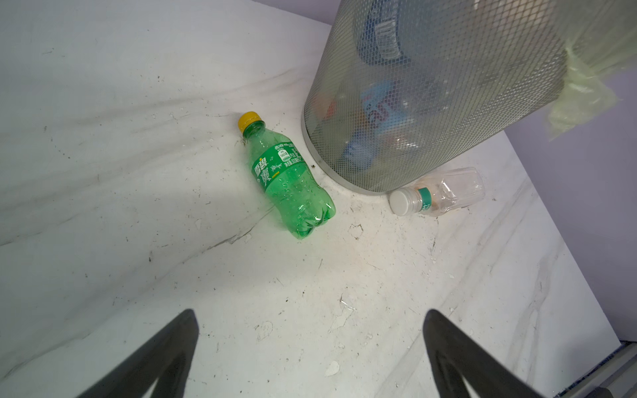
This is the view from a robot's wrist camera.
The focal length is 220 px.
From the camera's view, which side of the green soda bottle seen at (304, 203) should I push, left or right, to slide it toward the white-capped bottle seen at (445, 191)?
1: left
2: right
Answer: 1
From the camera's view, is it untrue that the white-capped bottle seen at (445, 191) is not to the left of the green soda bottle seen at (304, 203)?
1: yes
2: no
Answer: 2
